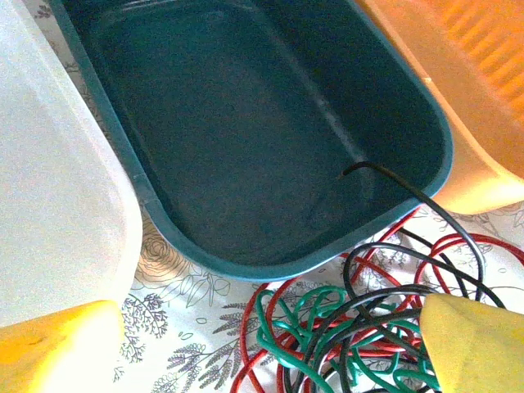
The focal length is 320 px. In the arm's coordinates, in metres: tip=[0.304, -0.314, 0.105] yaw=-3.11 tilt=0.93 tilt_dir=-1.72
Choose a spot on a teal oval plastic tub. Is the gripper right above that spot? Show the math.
Teal oval plastic tub: at (237, 106)
Where the gripper would land: (233, 332)
Error right in the picture ~ -0.002 m
Error up in the picture ~ 0.149 m
Picture right, in the arm's axes = (cos(yaw), sin(yaw)) = (cos(-3.11), sin(-3.11)) = (-1.000, -0.032)
Picture up, in the arm's axes = (-sin(yaw), cos(yaw)) = (0.032, -1.000)
Move = error right * picture right + error up * picture up = -0.002 * (-1.000, -0.032) + 0.149 * (0.032, -1.000) = (0.007, -0.149) m
Goal = tip + move = (0.304, -0.314) + (0.007, -0.149) = (0.311, -0.463) m
Distance to move = sqrt(0.007**2 + (-0.149)**2) = 0.149 m
Lined up (within 0.02 m)? 0.149 >= 0.02, so no
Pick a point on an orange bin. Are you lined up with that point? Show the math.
Orange bin: at (463, 45)
Where the gripper would land: (233, 332)
Error right in the picture ~ 0.212 m
Error up in the picture ~ 0.254 m
Picture right, in the arm's axes = (cos(yaw), sin(yaw)) = (cos(-3.11), sin(-3.11)) = (-1.000, -0.032)
Picture up, in the arm's axes = (-sin(yaw), cos(yaw)) = (0.032, -1.000)
Move = error right * picture right + error up * picture up = 0.212 * (-1.000, -0.032) + 0.254 * (0.032, -1.000) = (-0.204, -0.261) m
Goal = tip + move = (0.304, -0.314) + (-0.204, -0.261) = (0.100, -0.575) m
Distance to move = sqrt((-0.204)**2 + (-0.261)**2) = 0.331 m
Lined up (within 0.02 m)? 0.331 >= 0.02, so no
